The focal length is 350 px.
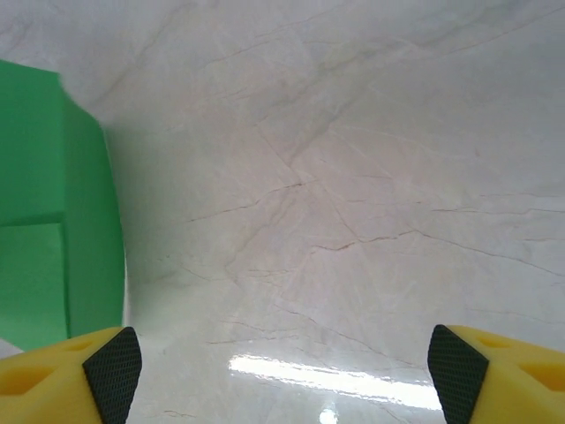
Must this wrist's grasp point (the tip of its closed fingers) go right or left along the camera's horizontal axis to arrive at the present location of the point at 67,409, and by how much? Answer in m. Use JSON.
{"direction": "left", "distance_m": 0.042}

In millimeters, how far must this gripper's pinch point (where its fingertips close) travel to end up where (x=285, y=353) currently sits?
172

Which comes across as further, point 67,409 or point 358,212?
point 358,212

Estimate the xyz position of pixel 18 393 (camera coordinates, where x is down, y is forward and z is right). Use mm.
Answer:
(37, 71, -54)

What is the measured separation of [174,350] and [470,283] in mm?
231

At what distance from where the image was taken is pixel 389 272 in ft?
0.734

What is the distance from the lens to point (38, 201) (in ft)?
0.684

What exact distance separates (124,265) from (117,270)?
18 millimetres

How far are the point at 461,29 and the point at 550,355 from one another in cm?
20.5

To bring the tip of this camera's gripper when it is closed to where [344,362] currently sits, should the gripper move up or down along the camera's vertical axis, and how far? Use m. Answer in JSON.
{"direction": "down", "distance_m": 0.066}

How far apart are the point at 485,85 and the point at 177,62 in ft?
0.759

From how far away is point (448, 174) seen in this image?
21.1cm

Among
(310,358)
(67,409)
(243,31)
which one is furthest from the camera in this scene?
(243,31)

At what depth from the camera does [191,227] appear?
285mm

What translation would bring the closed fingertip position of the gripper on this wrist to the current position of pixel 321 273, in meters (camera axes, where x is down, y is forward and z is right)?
(0.007, 0.148, 0.029)

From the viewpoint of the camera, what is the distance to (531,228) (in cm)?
19.4

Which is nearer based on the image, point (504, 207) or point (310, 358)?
point (504, 207)

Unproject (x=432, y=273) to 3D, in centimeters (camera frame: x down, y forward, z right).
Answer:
(3.7, 21.4, 9.5)

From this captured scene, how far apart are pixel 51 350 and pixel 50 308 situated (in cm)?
16.1

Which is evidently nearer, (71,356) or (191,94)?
(71,356)

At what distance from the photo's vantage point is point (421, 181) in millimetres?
217

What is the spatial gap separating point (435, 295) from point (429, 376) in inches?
2.00

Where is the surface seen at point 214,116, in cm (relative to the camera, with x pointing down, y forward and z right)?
(-7.8, 27.7, -5.1)

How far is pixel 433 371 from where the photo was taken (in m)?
0.095

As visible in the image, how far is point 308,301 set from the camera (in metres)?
0.245

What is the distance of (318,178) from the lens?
0.243m

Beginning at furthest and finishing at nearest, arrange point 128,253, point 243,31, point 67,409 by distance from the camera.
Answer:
point 128,253 → point 243,31 → point 67,409
